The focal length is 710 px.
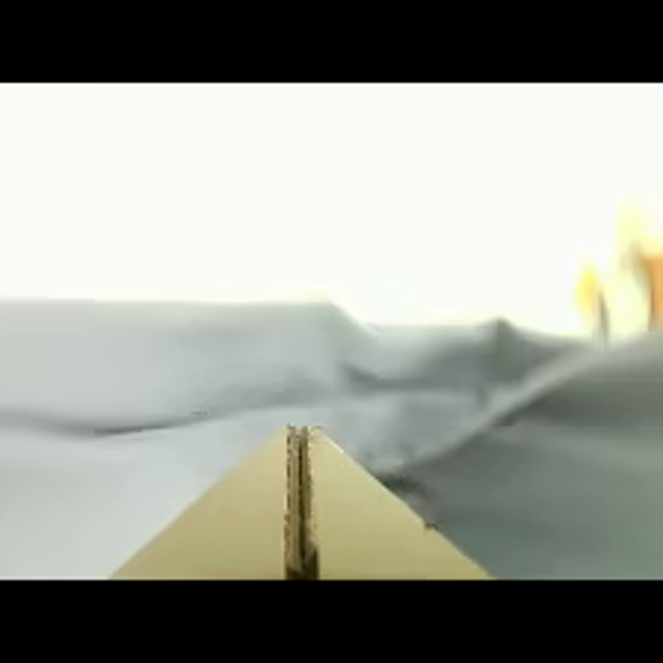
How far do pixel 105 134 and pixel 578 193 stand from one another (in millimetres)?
372

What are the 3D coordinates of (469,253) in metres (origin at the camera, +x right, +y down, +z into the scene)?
(0.099, -0.056, 0.441)

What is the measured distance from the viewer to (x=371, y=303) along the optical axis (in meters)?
0.389

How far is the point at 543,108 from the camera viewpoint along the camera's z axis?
464mm

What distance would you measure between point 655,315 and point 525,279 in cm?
21.7

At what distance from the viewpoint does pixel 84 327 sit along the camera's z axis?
28.1 centimetres

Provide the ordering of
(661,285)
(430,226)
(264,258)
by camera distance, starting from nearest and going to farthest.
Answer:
1. (264,258)
2. (430,226)
3. (661,285)

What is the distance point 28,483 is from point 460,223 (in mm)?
282

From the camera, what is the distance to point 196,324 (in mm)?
316

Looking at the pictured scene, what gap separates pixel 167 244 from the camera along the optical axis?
0.975ft

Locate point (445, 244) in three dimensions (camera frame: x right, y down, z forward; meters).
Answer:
(0.081, -0.059, 0.423)

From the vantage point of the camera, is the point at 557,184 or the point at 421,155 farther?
the point at 557,184

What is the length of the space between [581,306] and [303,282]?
11.48 inches

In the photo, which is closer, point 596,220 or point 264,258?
point 264,258

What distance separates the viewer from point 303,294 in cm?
35.4

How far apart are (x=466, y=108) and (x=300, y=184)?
13.3 centimetres

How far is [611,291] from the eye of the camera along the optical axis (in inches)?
22.85

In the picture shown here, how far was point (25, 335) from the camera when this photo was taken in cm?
26.6

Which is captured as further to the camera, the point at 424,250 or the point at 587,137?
the point at 587,137

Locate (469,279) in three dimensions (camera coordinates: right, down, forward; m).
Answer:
(0.100, -0.040, 0.446)

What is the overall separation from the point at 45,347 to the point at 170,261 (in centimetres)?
6.2

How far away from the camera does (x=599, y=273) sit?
561 millimetres

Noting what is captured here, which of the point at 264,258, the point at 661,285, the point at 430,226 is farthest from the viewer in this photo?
the point at 661,285
